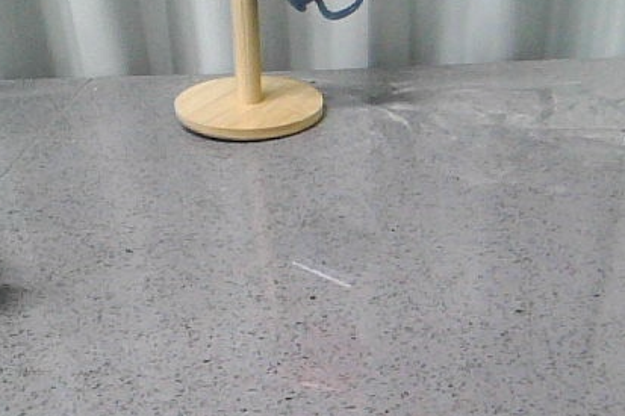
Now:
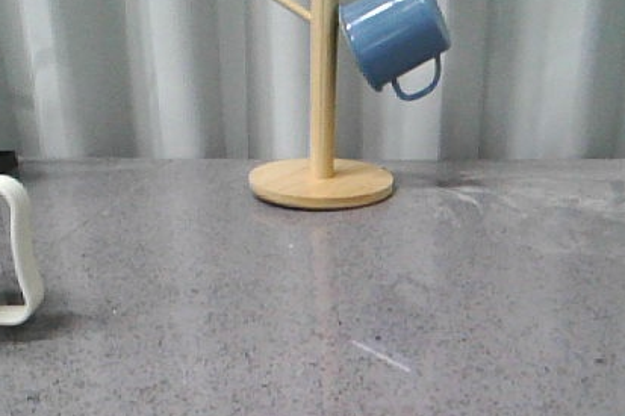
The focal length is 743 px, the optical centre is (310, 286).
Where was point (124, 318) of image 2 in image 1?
[61, 289]
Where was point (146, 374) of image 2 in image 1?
[89, 355]
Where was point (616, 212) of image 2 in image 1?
[542, 129]
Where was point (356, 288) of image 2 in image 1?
[290, 237]
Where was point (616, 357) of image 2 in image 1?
[534, 306]
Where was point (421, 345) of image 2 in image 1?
[354, 304]
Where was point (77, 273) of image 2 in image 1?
[7, 234]
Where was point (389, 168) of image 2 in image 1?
[319, 83]
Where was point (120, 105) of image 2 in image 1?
[30, 20]
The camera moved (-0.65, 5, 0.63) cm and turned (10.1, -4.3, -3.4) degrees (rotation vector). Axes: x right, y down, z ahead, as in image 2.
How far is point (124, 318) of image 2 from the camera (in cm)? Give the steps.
In image 1: (61, 289)
Lens distortion: small
Without the rotation = (61, 289) rotated by (-10.1, 4.3, 3.4) degrees = (115, 407)
Parallax in y = 407 - 318 = 89 px
Pixels from centre = 407 - 286 = 121 px
Depth = (focal length × move down - pixels from centre × move ahead) / parallax = (743 × 5 - 121 × 0.63) / 89 = (3715 - 76.23) / 89 = 3638.77 / 89 = 40.9 cm
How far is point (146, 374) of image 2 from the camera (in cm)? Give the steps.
In image 1: (89, 355)
Lens distortion: small
Without the rotation = (89, 355) rotated by (-10.1, 4.3, 3.4) degrees = (135, 476)
Parallax in y = 476 - 374 = 102 px
Pixels from centre = 476 - 286 = 190 px
Depth = (focal length × move down - pixels from centre × move ahead) / parallax = (743 × 5 - 190 × 0.63) / 102 = (3715 - 119.7) / 102 = 3595.3 / 102 = 35.2 cm
